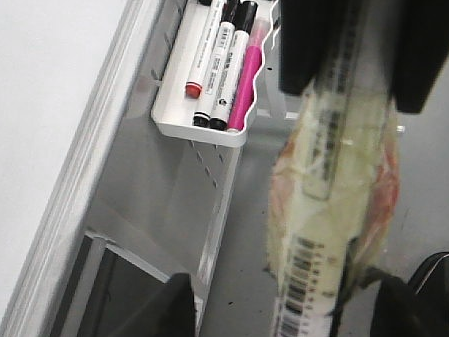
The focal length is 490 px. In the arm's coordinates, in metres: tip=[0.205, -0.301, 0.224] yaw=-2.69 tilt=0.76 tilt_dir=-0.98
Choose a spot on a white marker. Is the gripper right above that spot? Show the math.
White marker: pixel (245, 17)
Going straight down, the gripper lands at: (282, 310)
Offset right in the picture ≈ -0.069 m
Offset up in the picture ≈ 0.308 m
Picture right, in the arm's axes = (cos(yaw), sin(yaw)) = (cos(-2.69), sin(-2.69)) = (-0.900, -0.436)
Picture up, in the arm's axes = (-sin(yaw), cos(yaw)) = (0.436, -0.900)
Move = offset right × picture right + offset up × picture up = -0.069 × (-0.900, -0.436) + 0.308 × (0.436, -0.900) = (0.196, -0.247) m
New position = tip + move = (0.205, -0.301) + (0.196, -0.247) = (0.401, -0.548) m
Length of the move = √(0.196² + (-0.247)²) = 0.315 m
Lined up (within 0.02 m)? 0.315 ≥ 0.02, so no
